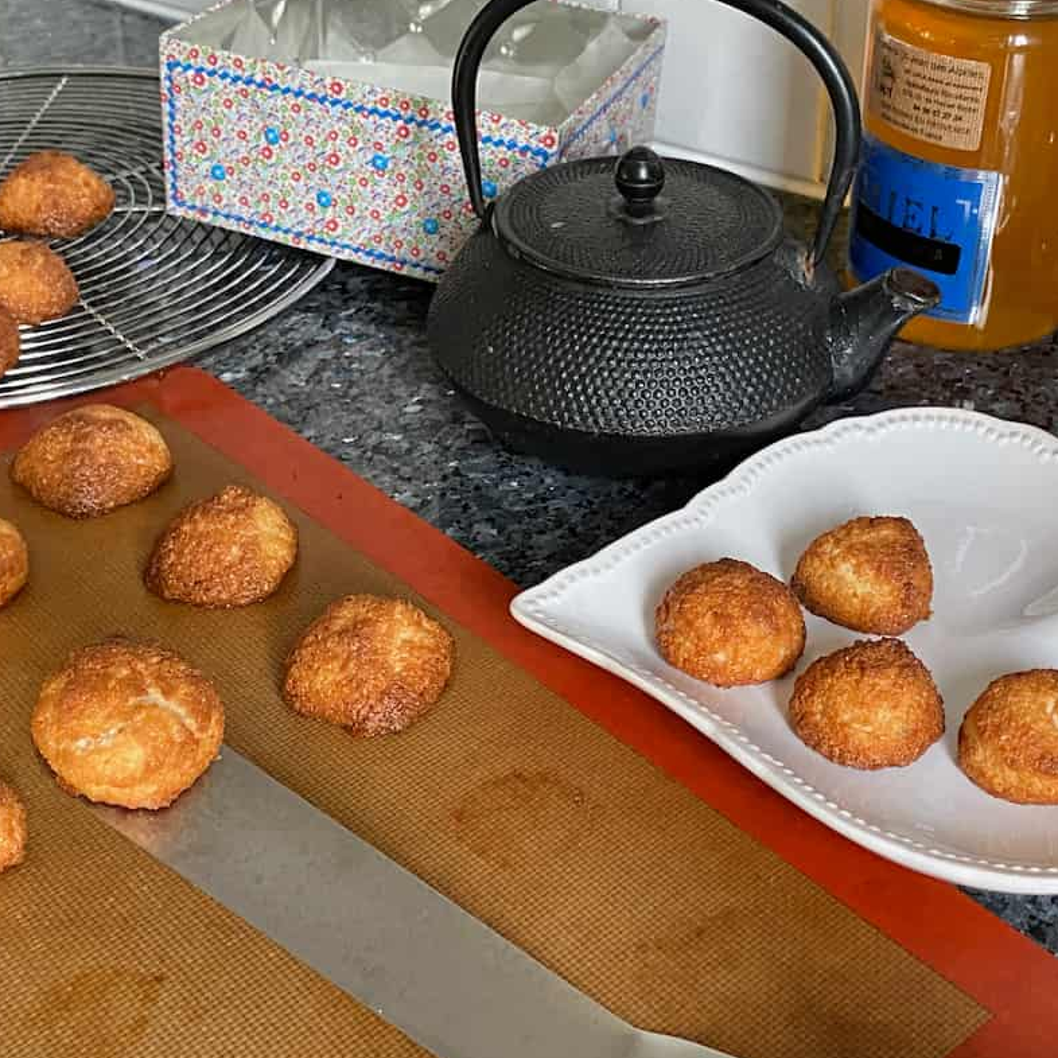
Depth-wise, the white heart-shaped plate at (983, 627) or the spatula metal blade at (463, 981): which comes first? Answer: spatula metal blade
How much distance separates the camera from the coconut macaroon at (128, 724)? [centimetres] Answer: 64.6
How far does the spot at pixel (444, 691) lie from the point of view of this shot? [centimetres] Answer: 68.8
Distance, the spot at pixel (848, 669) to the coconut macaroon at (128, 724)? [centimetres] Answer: 20.2
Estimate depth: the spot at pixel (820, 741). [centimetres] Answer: 65.4
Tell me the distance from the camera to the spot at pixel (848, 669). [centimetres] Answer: 65.3
